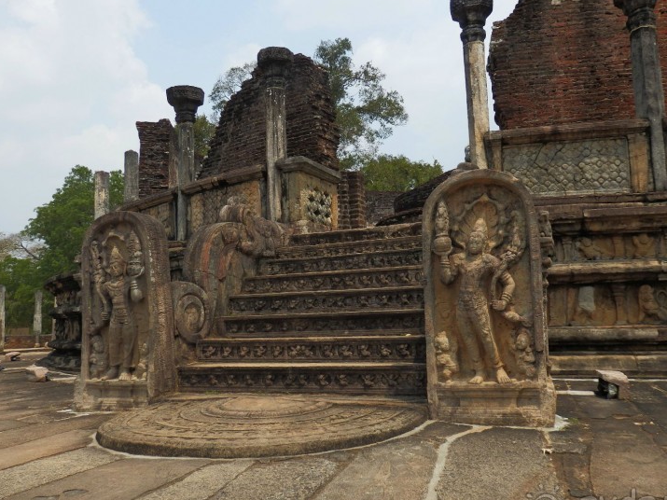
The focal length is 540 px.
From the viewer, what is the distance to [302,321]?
474cm

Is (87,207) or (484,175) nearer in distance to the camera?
(484,175)

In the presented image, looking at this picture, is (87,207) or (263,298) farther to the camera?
(87,207)

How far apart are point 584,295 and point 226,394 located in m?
3.82

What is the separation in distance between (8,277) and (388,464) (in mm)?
33580

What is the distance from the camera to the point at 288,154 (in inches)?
518

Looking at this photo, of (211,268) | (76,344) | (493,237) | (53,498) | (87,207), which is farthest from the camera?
(87,207)

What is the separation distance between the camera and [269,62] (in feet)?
26.7

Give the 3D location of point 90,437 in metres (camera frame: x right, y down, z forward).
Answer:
(-1.42, 1.10, 3.17)

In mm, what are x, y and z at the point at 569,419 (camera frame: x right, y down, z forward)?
(1426, 1023, 3298)

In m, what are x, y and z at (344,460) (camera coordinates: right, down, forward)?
(0.05, 0.98, 2.54)

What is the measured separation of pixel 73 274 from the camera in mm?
8379

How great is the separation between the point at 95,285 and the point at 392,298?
7.98ft

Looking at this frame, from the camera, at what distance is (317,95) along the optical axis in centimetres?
1319

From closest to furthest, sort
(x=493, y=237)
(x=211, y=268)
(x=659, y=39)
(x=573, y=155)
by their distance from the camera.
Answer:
(x=493, y=237) < (x=211, y=268) < (x=573, y=155) < (x=659, y=39)

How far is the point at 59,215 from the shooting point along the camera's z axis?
29.0 meters

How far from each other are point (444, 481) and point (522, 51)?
10.6 m

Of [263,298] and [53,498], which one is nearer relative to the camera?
[53,498]

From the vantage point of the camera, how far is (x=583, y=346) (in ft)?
17.9

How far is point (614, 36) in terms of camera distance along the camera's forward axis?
10.6m

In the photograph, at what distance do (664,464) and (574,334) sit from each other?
10.5 ft

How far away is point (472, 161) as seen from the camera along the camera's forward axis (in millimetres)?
7032

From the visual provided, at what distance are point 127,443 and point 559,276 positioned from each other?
14.6 feet
